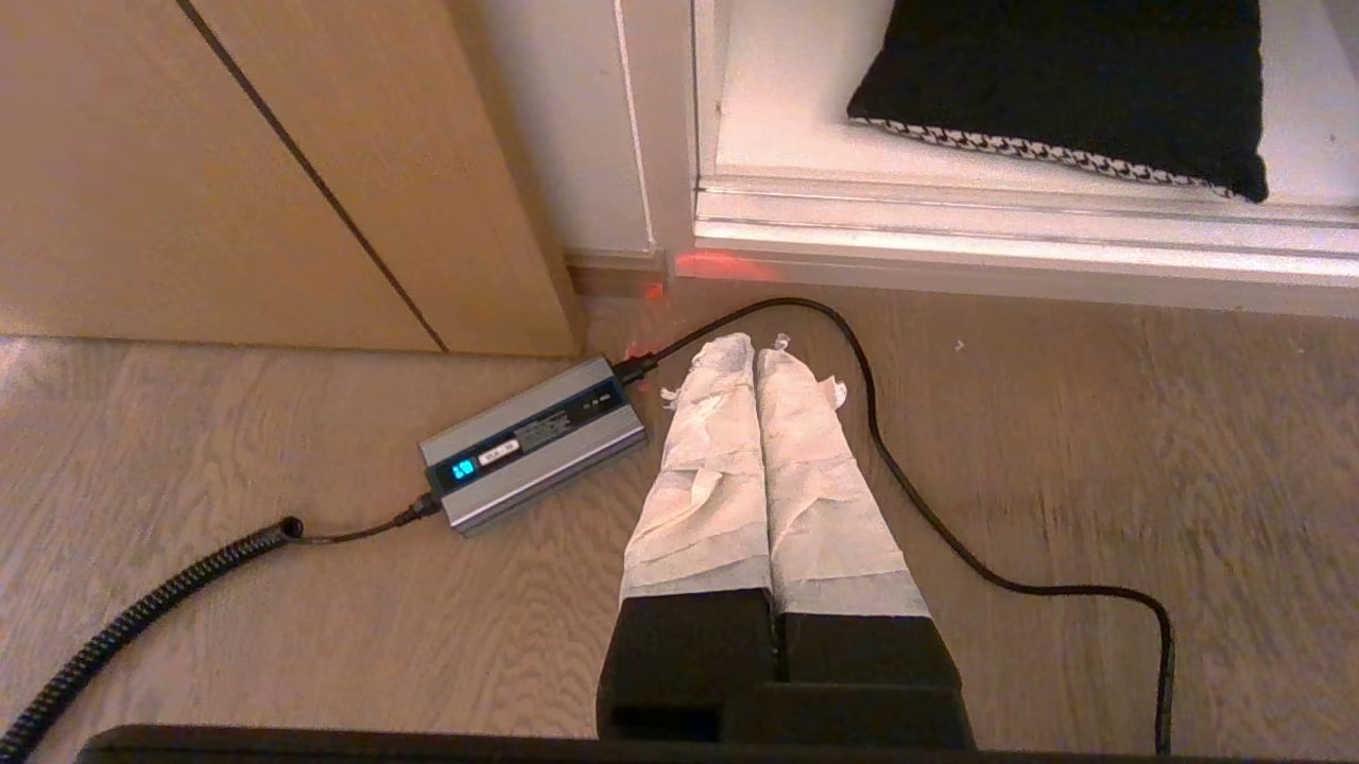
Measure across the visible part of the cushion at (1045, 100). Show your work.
Real size ≈ 44.7 cm
Endpoints: (850, 100), (1260, 100)
Size in pixels = 1260 - 850 = 410 px
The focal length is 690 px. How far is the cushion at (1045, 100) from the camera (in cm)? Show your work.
Depth = focal length · real size / size in pixels = 690 · 44.7 / 410 = 75.2 cm
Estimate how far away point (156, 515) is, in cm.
79.3
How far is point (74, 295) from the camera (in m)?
0.753
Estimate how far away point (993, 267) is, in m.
0.818
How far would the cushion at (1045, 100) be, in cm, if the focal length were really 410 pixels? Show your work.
Depth = focal length · real size / size in pixels = 410 · 44.7 / 410 = 44.7 cm
